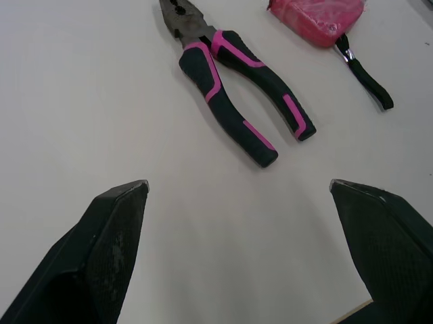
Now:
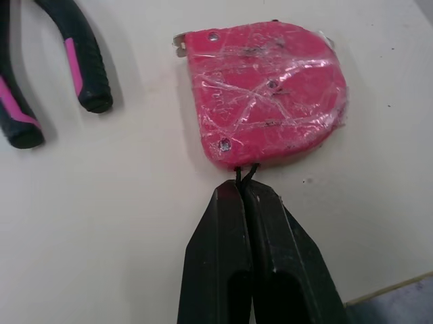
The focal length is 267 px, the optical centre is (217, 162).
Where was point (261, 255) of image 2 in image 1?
on the gripper
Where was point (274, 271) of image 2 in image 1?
on the gripper
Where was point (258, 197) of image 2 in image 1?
on the gripper
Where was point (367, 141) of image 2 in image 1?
out of view
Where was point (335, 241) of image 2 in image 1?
out of view
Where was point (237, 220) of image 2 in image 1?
on the gripper
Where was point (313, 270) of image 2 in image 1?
on the gripper
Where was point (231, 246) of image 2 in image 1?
on the gripper
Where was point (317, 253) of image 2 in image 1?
on the gripper
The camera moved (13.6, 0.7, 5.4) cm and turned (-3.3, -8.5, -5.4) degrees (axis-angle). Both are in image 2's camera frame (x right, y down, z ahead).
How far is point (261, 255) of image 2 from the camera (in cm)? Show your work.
Same point in image 1: it moves with the camera, so can't triangulate
Depth by eye ≈ 6.2 cm
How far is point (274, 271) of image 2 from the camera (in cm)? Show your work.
Same point in image 1: it moves with the camera, so can't triangulate
Depth by eye ≈ 5.7 cm
